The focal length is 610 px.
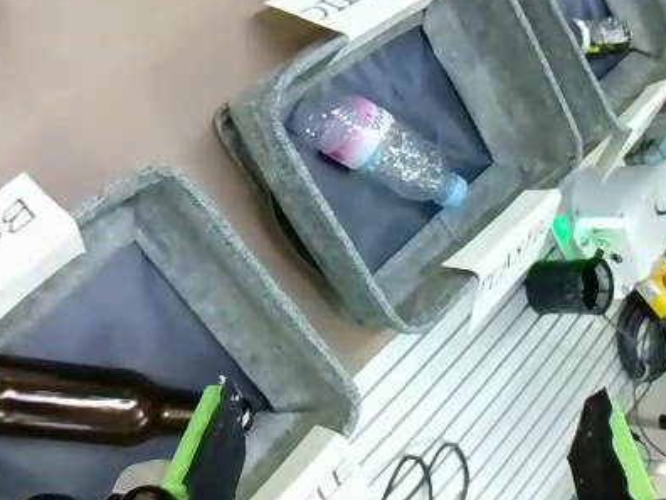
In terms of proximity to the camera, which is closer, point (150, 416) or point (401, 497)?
point (150, 416)

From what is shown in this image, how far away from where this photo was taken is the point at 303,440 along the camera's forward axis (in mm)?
438

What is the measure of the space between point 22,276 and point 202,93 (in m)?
0.240

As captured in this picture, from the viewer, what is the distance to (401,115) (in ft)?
1.930

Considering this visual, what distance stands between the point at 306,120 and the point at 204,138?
9.4cm

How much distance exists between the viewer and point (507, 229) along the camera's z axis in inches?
20.96

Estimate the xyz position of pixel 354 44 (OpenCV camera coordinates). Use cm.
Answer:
(1.5, -16.2, 46.0)

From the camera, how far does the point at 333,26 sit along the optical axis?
1.437 feet

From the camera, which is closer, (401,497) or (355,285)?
(355,285)

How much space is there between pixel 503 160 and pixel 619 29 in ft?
1.077

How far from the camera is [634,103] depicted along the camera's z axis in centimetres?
65.6

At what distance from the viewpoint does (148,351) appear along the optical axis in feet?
1.517

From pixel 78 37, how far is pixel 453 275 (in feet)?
1.236

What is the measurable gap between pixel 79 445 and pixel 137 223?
17.8 centimetres

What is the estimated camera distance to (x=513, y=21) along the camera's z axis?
21.62 inches

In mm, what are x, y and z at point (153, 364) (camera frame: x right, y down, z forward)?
(-143, 89, 463)

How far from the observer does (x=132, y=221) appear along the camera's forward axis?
0.453 meters

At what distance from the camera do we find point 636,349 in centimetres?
94.7

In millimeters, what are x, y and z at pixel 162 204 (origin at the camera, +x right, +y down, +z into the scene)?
(-122, -33, 423)

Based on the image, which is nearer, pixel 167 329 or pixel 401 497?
pixel 167 329

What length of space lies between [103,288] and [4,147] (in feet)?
0.440
